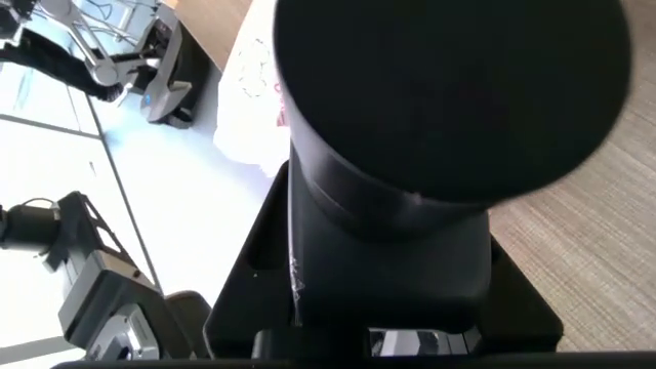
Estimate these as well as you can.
which of point (77,305) and point (260,186) does the camera see from farther away
1: point (77,305)
2: point (260,186)
2

Distance of point (77,305) relative to point (260,186)?
1: 791.5 centimeters
2: 393.5 centimeters
3: 97.2 centimeters
4: 195.6 centimeters
3

Give me the direct distance from point (563,292) to point (535,213).
1: 6.1 centimeters
2: 3.6 centimeters
1

does point (535,213) exceed 15 centimeters in distance from the camera
1: No
2: Yes
2

Not the pixel distance, the real one: how far is point (132,76) from point (97,240)?
1: 79.1 centimeters
2: 137.1 centimeters
2

